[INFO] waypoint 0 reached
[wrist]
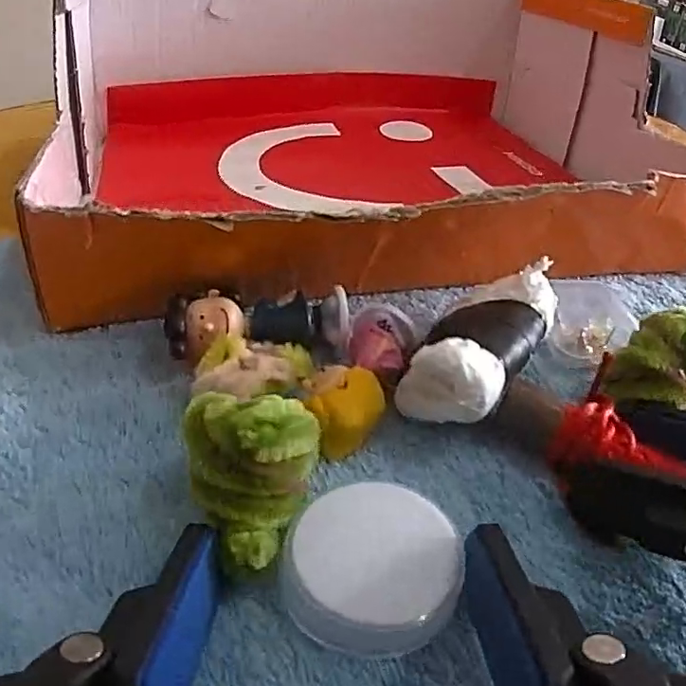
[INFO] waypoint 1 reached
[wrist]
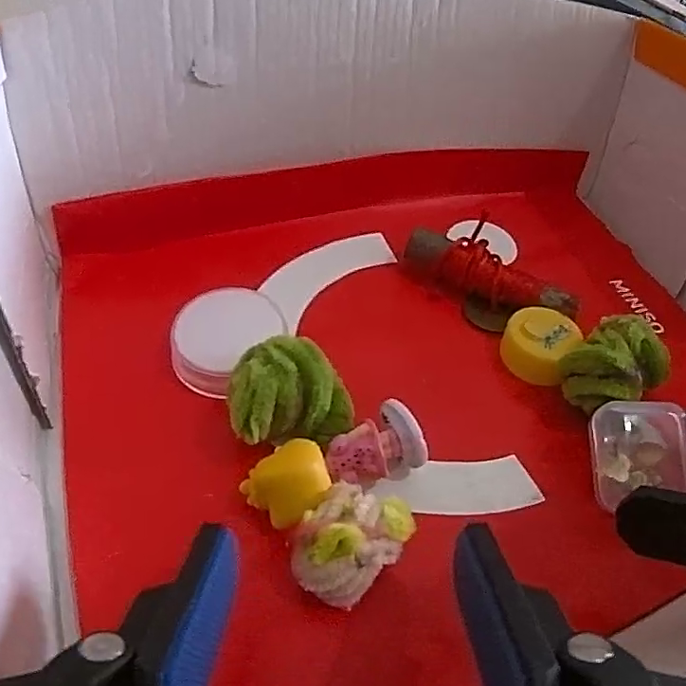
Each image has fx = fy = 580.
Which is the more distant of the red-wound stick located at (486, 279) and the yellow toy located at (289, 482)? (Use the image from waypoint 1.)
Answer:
The red-wound stick
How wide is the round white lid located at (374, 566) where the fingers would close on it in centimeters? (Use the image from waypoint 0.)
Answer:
Approx. 3.7 cm
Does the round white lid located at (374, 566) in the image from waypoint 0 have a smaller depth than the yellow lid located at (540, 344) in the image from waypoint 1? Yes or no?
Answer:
Yes
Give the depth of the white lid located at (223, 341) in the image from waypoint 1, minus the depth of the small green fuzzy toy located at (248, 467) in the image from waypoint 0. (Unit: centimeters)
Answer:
7.2 cm
